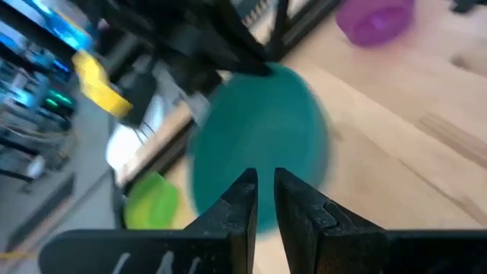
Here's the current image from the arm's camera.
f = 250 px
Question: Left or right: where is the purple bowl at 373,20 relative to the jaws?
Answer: right

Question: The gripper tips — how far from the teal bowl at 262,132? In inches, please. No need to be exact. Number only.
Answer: 5

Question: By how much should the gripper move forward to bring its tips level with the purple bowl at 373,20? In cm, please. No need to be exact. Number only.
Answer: 38

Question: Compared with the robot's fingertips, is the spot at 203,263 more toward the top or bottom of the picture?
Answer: bottom

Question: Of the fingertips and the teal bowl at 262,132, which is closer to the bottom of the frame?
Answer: the fingertips

